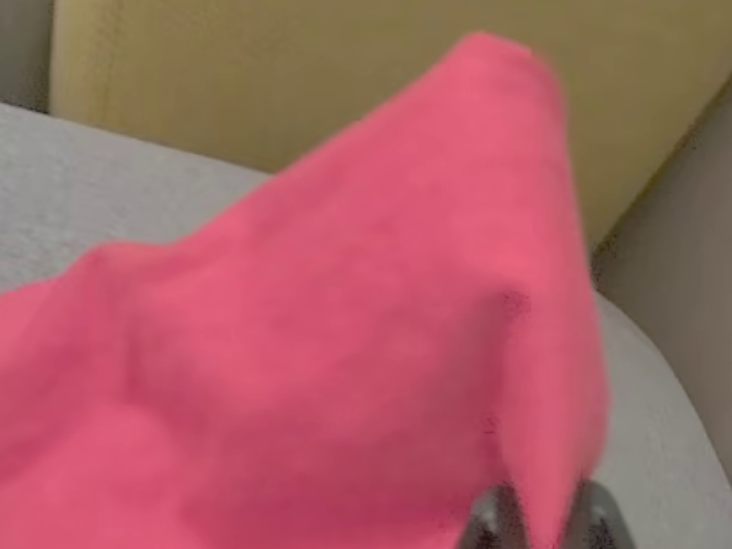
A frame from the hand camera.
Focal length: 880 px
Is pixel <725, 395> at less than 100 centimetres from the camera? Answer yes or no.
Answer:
Yes.
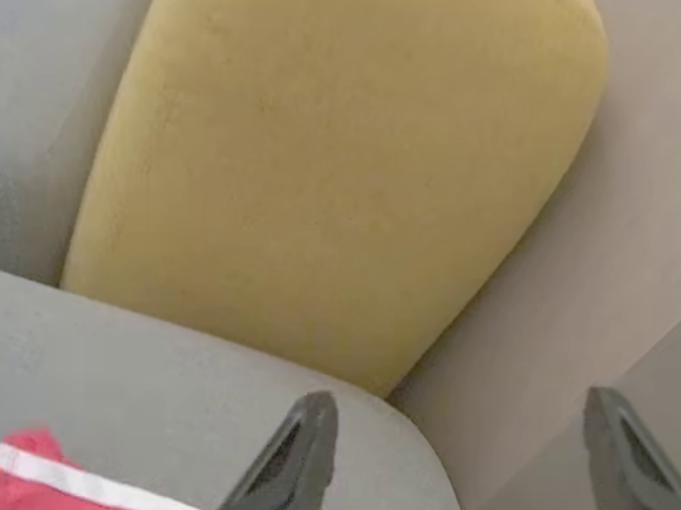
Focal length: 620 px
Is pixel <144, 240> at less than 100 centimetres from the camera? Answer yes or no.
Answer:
Yes.
